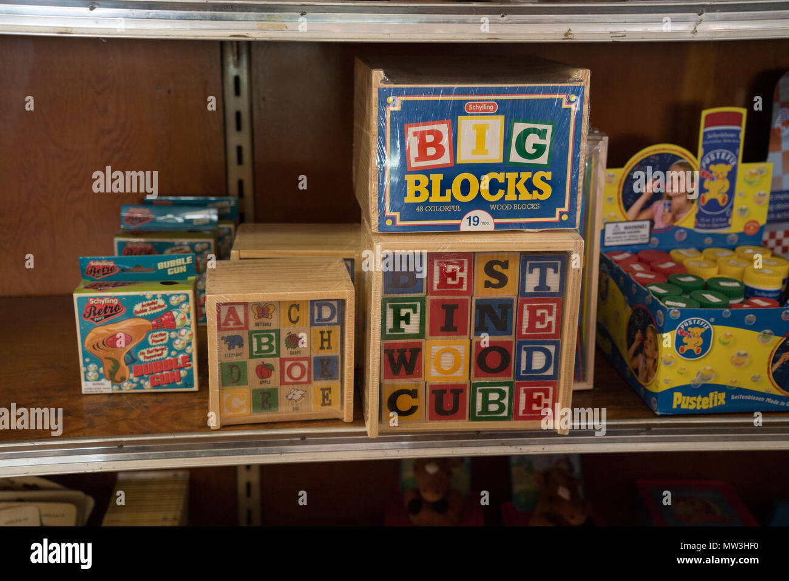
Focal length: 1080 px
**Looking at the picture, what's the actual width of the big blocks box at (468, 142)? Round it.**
23 centimeters, roughly.

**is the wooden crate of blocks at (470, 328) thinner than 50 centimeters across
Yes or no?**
yes

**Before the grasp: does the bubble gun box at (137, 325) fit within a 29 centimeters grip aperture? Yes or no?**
yes

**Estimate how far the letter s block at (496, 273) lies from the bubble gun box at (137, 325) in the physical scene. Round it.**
They're about 39 centimeters apart.

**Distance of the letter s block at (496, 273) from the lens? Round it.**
Around 111 centimeters.

